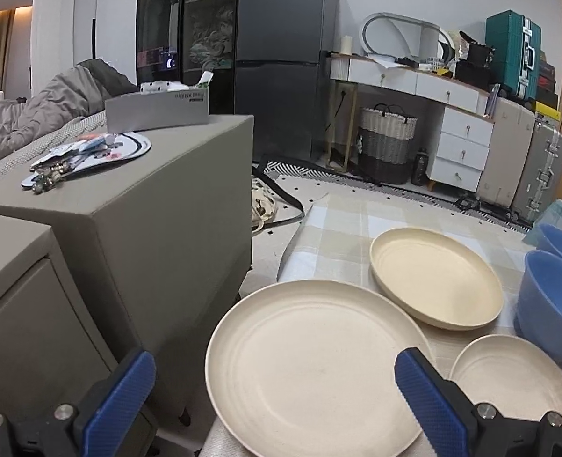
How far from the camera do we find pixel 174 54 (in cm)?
162.8

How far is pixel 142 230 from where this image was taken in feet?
0.846

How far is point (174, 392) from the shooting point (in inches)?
13.88

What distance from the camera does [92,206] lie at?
0.194 m

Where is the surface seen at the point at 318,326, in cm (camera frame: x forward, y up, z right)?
(27.5, -9.8, 3.8)

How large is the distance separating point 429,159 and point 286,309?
5.638 ft

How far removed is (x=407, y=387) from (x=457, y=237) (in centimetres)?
46.2

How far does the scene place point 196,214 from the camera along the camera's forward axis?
1.221 ft

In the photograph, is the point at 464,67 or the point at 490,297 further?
the point at 464,67

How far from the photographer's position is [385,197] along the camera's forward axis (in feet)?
4.911

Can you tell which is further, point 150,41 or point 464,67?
point 150,41

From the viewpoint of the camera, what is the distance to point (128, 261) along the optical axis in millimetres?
238

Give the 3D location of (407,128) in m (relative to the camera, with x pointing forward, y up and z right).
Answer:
(1.512, 0.608, 0.740)

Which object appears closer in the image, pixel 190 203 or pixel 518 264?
pixel 190 203

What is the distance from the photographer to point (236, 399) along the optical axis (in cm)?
19.7

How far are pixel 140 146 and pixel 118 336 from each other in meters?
0.239

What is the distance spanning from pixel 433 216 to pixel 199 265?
17.79 inches

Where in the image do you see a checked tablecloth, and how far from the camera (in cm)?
(343, 231), 44.2 cm

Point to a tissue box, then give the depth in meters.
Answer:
(156, 109), 0.432 meters

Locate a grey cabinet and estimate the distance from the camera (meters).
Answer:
(128, 216), 0.232 meters
